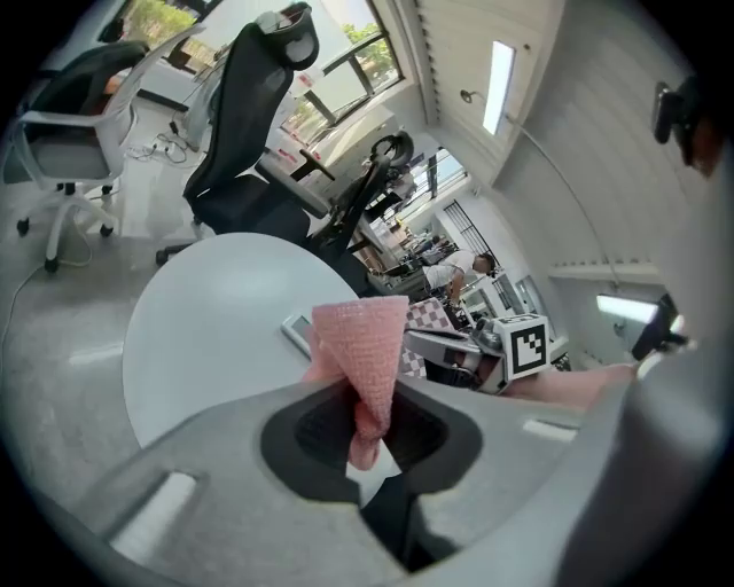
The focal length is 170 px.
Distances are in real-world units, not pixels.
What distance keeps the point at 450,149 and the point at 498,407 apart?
13.750 feet

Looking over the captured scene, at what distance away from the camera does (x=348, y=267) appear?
3.465 feet

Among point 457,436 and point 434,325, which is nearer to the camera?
point 457,436

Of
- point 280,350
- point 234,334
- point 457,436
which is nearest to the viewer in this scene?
point 457,436

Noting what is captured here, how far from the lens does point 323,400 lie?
0.07 m

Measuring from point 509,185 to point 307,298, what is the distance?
3.51 metres

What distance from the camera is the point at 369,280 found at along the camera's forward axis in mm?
746

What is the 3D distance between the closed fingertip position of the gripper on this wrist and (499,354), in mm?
156

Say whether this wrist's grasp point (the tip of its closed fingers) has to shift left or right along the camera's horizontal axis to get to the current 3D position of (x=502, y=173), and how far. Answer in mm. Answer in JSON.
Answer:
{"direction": "right", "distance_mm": 2176}

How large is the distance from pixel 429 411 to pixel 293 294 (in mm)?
277

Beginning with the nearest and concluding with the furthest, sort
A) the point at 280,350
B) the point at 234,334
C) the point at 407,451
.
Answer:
1. the point at 407,451
2. the point at 234,334
3. the point at 280,350

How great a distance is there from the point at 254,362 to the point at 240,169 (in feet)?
2.62

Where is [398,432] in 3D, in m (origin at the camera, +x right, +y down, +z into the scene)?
(0.018, 0.081, 0.083)

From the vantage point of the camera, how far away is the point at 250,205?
1.356 feet

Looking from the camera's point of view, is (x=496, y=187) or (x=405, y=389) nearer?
(x=405, y=389)

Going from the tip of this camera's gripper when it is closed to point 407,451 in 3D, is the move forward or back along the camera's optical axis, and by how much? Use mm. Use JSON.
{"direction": "back", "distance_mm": 33}

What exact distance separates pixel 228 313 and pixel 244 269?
0.250 ft

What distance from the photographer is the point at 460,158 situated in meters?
2.61

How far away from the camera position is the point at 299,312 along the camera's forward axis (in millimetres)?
277

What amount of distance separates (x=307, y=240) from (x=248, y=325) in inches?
29.03

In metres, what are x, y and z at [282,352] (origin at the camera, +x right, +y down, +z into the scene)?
(-0.114, 0.082, 0.217)

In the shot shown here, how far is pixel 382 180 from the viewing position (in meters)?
0.54

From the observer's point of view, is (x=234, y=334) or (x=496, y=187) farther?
(x=496, y=187)

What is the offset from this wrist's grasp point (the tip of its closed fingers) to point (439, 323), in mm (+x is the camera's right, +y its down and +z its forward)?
(640, 228, 1350)

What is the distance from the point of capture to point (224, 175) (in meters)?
0.45

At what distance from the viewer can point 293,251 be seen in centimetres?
34.2

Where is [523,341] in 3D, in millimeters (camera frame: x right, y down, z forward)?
(179, 56, 154)
